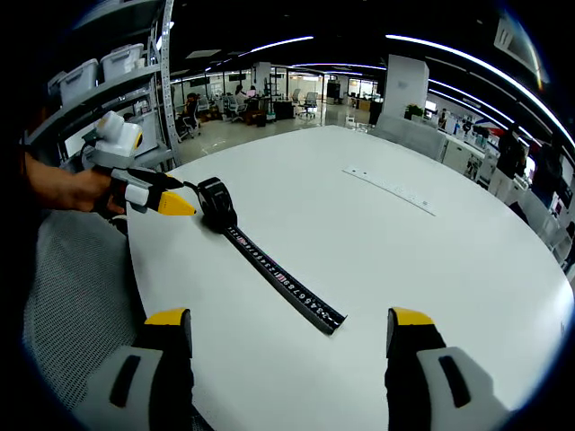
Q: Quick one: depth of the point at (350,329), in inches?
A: around 7.9 in
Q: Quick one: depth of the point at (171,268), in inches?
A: around 10.3 in
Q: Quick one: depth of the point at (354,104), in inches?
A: around 202.2 in
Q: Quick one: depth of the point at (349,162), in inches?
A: around 23.3 in
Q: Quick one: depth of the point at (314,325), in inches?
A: around 8.2 in
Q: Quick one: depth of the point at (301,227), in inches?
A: around 13.6 in
